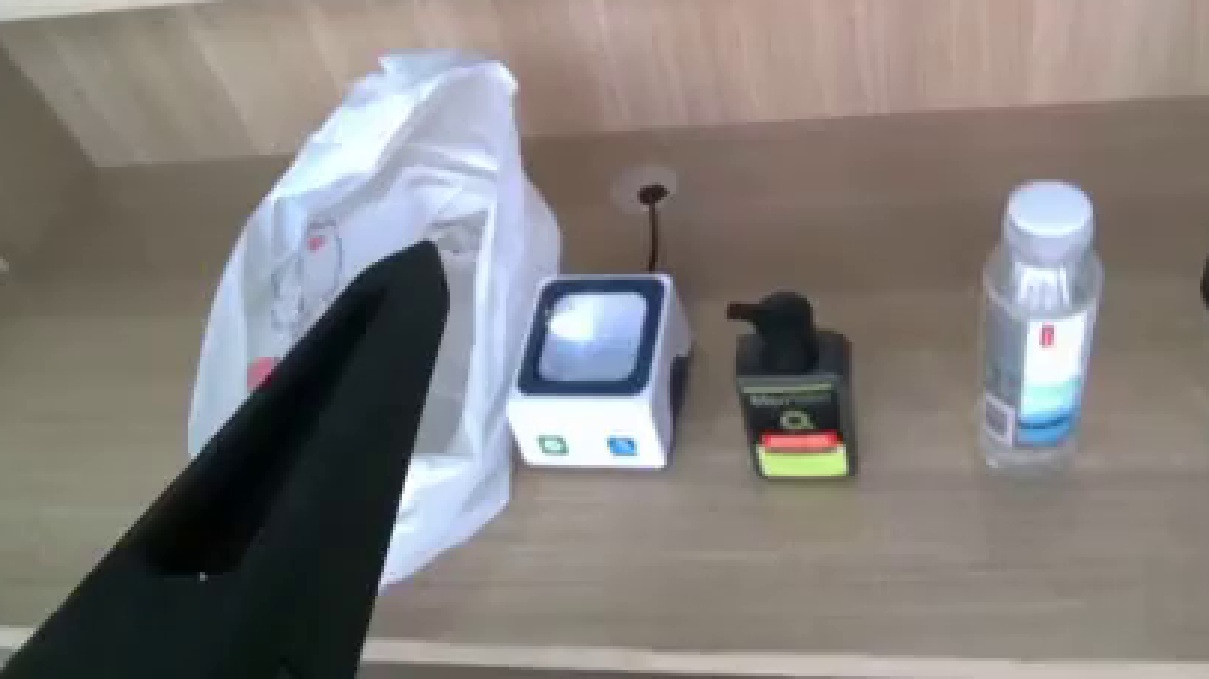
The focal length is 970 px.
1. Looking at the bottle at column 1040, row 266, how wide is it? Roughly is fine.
~51mm
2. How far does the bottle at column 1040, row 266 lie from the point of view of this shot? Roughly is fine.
~443mm
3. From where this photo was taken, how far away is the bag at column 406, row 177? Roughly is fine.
~724mm
